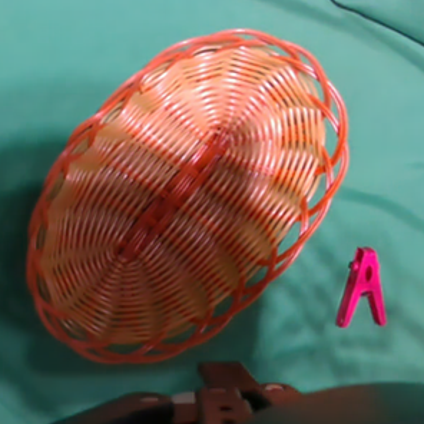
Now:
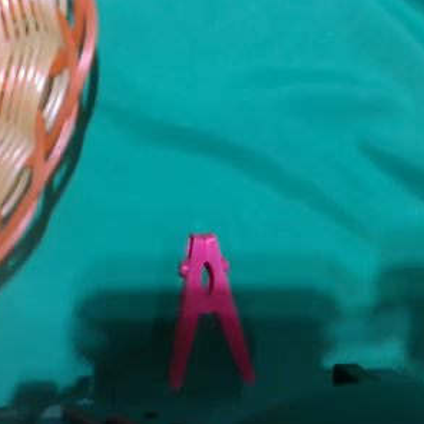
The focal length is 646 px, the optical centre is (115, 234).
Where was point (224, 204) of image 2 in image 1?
[380, 234]
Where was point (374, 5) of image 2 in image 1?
out of view
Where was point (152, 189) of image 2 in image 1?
[342, 225]
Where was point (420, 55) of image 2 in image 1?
out of view
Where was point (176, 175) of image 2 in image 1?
[356, 218]
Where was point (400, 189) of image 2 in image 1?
out of view
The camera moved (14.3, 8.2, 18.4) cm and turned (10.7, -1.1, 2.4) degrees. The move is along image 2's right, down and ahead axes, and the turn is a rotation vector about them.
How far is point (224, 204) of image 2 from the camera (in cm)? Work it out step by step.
Match in image 1: (380, 234)
Lens distortion: small
Without the rotation = (380, 234) rotated by (-10.7, 1.1, -2.4) degrees = (401, 345)
Shift in x = 401 - 224 = 177 px
Pixels from centre = 401 - 115 = 286 px
Depth = (focal length × move right - pixels from centre × move ahead) / shift = (646 × 14.3 - 286 × 18.4) / 177 = (9237.8 - 5262.4) / 177 = 3975.4 / 177 = 22.5 cm
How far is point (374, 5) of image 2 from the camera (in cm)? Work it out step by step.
Match in image 1: out of view, so can't triangulate
Depth ≈ 22.7 cm
